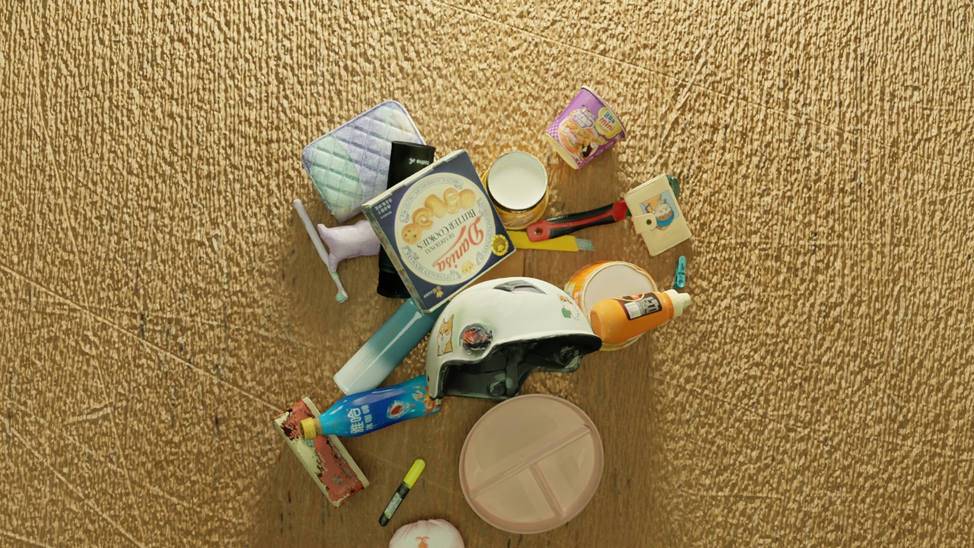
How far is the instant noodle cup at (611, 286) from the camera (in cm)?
110.4
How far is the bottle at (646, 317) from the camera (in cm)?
101.8
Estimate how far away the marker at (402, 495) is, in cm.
111.9
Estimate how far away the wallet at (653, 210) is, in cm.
115.2
